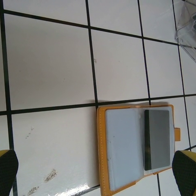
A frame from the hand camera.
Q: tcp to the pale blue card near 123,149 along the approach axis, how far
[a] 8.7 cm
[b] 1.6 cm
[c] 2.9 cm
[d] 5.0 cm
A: [a]
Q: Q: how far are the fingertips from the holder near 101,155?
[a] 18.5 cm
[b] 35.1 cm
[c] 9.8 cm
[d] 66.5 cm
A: [c]
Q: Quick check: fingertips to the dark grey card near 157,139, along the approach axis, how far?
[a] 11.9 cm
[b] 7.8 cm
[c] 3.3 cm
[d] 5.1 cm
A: [a]
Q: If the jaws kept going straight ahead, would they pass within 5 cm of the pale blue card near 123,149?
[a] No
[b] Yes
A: [a]
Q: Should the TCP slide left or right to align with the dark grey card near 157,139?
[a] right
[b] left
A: [a]
